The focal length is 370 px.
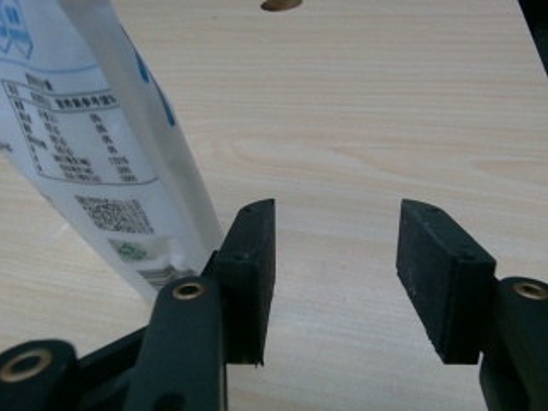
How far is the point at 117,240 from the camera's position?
127mm

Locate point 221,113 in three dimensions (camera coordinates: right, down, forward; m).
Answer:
(-0.039, -0.070, 0.289)

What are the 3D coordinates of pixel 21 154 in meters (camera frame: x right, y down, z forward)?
(-0.073, -0.015, 0.114)

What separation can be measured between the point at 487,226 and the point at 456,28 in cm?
23.7

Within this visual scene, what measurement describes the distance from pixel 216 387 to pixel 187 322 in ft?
0.049

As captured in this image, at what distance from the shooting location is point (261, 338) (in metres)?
0.075

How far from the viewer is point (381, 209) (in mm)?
200

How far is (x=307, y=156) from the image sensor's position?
0.782ft

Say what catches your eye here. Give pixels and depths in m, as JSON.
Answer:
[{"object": "pouch", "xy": [72, 120], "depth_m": 0.091}]

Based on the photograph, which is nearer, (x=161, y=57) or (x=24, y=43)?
(x=24, y=43)

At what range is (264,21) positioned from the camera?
15.82 inches

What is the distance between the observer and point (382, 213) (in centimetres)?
19.8

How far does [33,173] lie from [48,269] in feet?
0.379

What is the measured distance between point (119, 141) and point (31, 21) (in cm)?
2.8

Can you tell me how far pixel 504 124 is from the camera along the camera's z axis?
0.753ft

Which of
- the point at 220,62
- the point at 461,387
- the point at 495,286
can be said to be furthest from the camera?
the point at 220,62

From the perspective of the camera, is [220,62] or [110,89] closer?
[110,89]

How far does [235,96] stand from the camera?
303 millimetres
